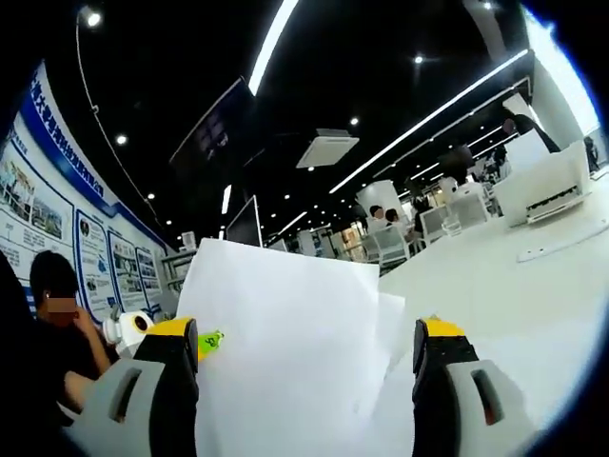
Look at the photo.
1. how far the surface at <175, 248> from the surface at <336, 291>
About 6.25 metres apart.
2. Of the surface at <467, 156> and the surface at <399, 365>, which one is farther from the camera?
The surface at <467, 156>, I'd say.
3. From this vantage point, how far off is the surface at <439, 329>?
Looks like 0.08 metres.
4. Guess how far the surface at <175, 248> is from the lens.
Close to 5.07 metres.
